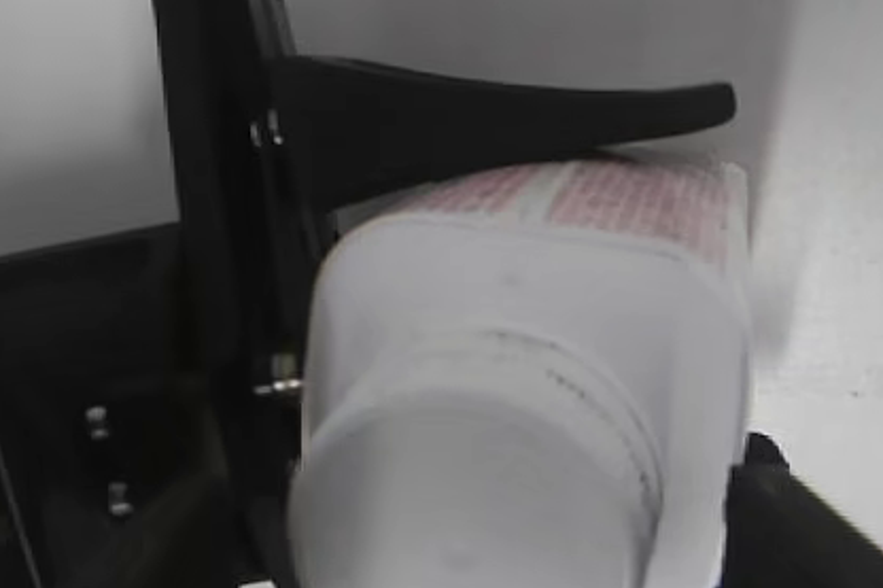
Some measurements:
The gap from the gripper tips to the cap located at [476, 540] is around 0.017 meters.
